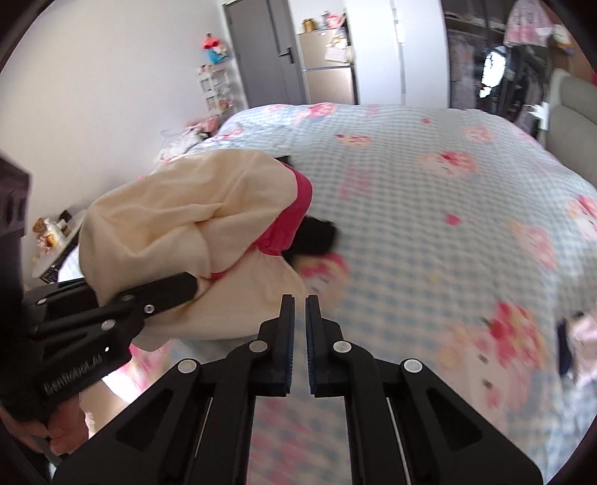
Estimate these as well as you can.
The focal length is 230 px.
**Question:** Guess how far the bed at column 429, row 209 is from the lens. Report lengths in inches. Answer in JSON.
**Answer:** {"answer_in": 17.5}

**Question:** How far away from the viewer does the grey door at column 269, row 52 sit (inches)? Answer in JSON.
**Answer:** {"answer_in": 82.9}

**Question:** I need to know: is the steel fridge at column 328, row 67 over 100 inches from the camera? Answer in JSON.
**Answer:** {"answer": false}

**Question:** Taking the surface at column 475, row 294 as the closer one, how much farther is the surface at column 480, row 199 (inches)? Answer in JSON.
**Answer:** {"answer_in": 6.1}

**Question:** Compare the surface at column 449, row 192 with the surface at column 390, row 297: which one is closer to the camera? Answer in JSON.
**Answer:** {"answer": "surface at column 390, row 297"}

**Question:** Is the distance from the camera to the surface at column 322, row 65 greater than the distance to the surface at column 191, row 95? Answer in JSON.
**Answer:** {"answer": false}

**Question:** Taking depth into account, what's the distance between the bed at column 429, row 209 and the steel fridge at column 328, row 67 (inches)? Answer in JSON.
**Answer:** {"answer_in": 78.4}

